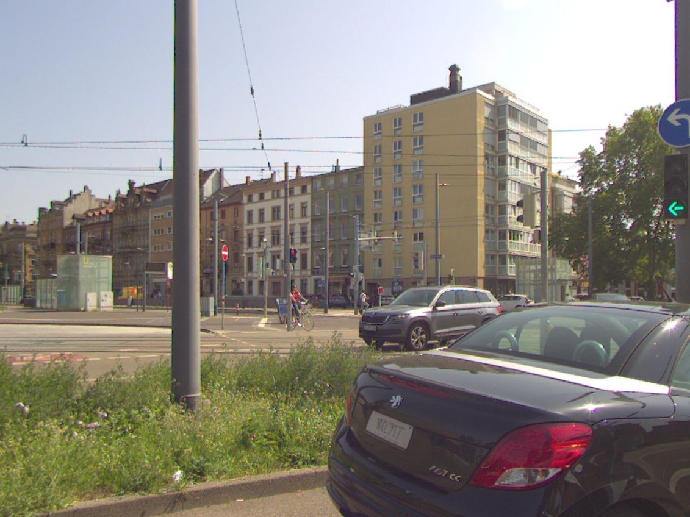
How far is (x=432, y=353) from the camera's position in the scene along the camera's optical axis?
320 cm

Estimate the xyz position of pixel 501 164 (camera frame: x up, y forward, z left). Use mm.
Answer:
(10153, 69112, -17576)

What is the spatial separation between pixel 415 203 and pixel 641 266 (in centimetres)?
2828

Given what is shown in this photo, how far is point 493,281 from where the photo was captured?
69359 mm

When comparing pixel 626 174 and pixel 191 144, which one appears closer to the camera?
pixel 191 144

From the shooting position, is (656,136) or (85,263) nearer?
(656,136)

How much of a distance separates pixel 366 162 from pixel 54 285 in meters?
41.0

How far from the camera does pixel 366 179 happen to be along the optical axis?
7551 cm

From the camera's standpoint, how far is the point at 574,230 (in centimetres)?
6405

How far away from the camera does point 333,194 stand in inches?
3118

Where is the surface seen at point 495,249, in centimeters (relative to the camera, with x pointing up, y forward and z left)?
(94, 6924, -1695)

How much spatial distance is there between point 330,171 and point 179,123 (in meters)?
74.5

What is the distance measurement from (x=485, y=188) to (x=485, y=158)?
10.5ft

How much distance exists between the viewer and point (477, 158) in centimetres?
6694

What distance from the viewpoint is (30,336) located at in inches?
705

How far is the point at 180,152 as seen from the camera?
594cm

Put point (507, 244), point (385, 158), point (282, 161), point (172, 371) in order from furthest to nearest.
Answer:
1. point (385, 158)
2. point (507, 244)
3. point (282, 161)
4. point (172, 371)

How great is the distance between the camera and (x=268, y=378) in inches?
299

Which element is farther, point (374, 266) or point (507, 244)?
point (374, 266)

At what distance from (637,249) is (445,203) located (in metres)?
19.8

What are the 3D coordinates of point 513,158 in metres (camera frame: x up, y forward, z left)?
(11.14, 71.24, -19.43)

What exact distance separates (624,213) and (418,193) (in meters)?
21.5

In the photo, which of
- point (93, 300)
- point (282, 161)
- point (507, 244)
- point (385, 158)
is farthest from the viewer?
point (385, 158)
